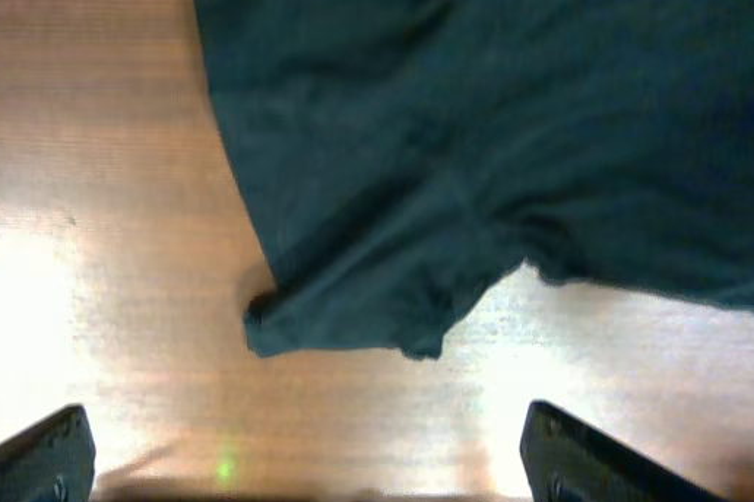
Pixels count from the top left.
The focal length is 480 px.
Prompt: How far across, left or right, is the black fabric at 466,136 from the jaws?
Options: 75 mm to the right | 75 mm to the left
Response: 75 mm to the right

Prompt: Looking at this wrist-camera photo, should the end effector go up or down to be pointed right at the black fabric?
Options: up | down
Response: up

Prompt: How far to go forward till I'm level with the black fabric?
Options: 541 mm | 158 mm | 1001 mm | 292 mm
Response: 158 mm

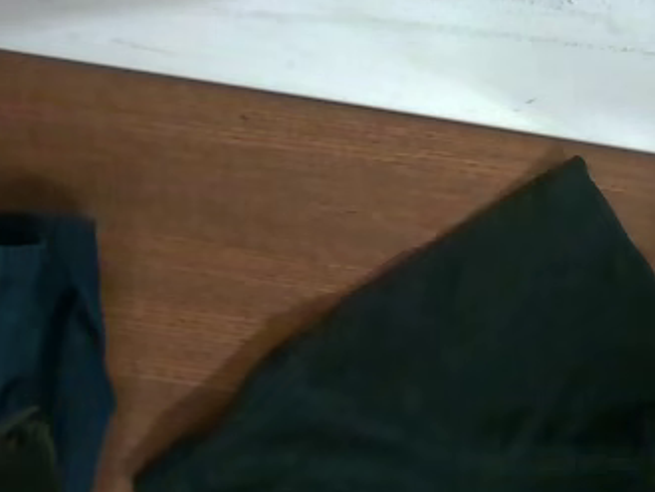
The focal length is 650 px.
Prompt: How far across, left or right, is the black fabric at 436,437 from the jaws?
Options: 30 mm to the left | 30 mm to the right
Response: 30 mm to the right

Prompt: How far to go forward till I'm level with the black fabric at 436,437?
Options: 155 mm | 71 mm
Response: 155 mm

